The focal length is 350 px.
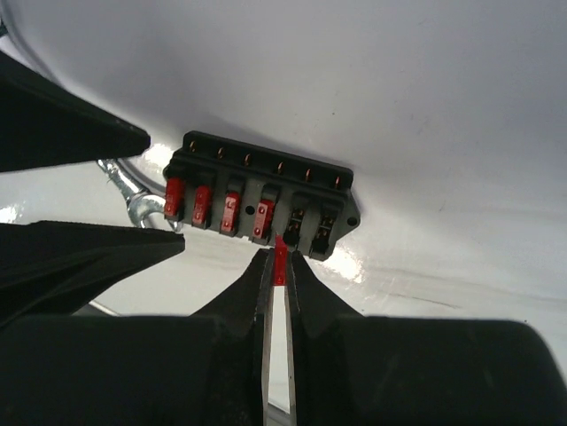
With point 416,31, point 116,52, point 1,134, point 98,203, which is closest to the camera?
point 1,134

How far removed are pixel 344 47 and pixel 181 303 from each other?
0.197 meters

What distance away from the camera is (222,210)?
0.186 metres

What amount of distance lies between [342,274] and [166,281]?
4.84 inches

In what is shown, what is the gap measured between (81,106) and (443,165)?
6.76 inches

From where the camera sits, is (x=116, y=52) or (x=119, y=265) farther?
(x=116, y=52)

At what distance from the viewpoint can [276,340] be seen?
111 mm

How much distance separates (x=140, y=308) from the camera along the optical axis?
26.1 cm

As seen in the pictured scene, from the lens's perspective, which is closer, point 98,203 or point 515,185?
point 515,185

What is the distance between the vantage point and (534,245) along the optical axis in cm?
18.9

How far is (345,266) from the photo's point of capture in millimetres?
215

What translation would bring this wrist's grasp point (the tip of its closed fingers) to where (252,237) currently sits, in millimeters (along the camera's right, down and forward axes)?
(-12, -6, 40)

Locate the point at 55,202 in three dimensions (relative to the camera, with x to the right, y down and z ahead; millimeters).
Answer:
(-157, -8, 234)

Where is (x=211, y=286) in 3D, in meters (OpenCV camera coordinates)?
(-0.051, 0.049, 0.239)

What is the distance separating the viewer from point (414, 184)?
0.187m

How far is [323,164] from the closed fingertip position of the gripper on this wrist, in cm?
6.2

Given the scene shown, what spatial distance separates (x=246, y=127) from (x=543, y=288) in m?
0.192

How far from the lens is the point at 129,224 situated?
230 mm

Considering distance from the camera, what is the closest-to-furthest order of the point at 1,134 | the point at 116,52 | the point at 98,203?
the point at 1,134, the point at 116,52, the point at 98,203

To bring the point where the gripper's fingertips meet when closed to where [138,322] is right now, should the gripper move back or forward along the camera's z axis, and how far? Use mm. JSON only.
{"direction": "back", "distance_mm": 116}

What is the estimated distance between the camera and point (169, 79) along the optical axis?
188 millimetres

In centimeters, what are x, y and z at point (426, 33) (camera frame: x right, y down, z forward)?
(6.5, -8.4, 15.9)

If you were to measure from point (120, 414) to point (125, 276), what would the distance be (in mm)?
130

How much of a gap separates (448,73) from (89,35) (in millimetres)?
188

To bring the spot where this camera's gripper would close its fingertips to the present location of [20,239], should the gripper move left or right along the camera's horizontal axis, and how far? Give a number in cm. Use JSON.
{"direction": "left", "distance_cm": 7.0}

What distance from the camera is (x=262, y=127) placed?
0.189m
